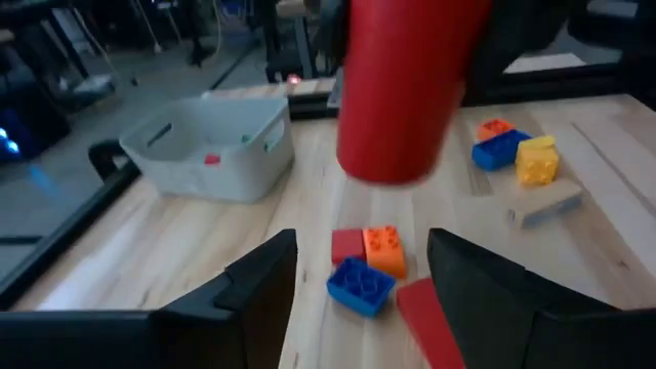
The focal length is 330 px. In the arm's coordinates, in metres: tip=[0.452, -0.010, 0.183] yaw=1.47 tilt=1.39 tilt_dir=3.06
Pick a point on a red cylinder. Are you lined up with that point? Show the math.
Red cylinder: at (413, 36)
Where the gripper would land if lowered straight down: (361, 245)
Gap right in the picture ≈ 0.017 m
Gap up in the picture ≈ -0.008 m, after correcting for the viewing angle (in raw pixels, the point is above the landing spot)
Picture right, in the arm's axes = (cos(yaw), sin(yaw)) = (cos(1.47), sin(1.47)) = (0.101, 0.995)
Picture up, in the arm's axes = (-sin(yaw), cos(yaw)) = (-0.995, 0.101)
Move = gap right × picture right + gap up × picture up = 0.017 × (0.101, 0.995) + (-0.008) × (-0.995, 0.101) = (0.010, 0.016) m
New position = tip + move = (0.452, -0.010) + (0.010, 0.016) = (0.462, 0.006) m
Length of the move = √(0.010² + 0.016²) = 0.019 m
Lined up (within 0.02 m)? 0.019 < 0.02, so yes
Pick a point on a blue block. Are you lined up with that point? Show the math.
Blue block: at (359, 285)
Where the gripper would land if lowered straight down: (361, 245)
Gap right in the picture ≈ -0.008 m
Gap up in the picture ≈ 0.106 m, after correcting for the viewing angle (in raw pixels, the point is below the landing spot)
Picture right, in the arm's axes = (cos(yaw), sin(yaw)) = (cos(1.47), sin(1.47)) = (0.101, 0.995)
Picture up, in the arm's axes = (-sin(yaw), cos(yaw)) = (-0.995, 0.101)
Move = gap right × picture right + gap up × picture up = -0.008 × (0.101, 0.995) + 0.106 × (-0.995, 0.101) = (-0.106, 0.003) m
New position = tip + move = (0.452, -0.010) + (-0.106, 0.003) = (0.346, -0.007) m
Length of the move = √((-0.106)² + 0.003²) = 0.106 m
Lined up (within 0.02 m)? 0.106 ≥ 0.02, so no
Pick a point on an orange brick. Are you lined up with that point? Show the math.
Orange brick: at (383, 249)
Where the gripper would land if lowered straight down: (361, 245)
Gap right in the picture ≈ 0.017 m
Gap up in the picture ≈ 0.140 m
Picture right, in the arm's axes = (cos(yaw), sin(yaw)) = (cos(1.47), sin(1.47)) = (0.101, 0.995)
Picture up, in the arm's axes = (-sin(yaw), cos(yaw)) = (-0.995, 0.101)
Move = gap right × picture right + gap up × picture up = 0.017 × (0.101, 0.995) + 0.140 × (-0.995, 0.101) = (-0.138, 0.031) m
New position = tip + move = (0.452, -0.010) + (-0.138, 0.031) = (0.314, 0.021) m
Length of the move = √((-0.138)² + 0.031²) = 0.141 m
Lined up (within 0.02 m)? 0.141 ≥ 0.02, so no
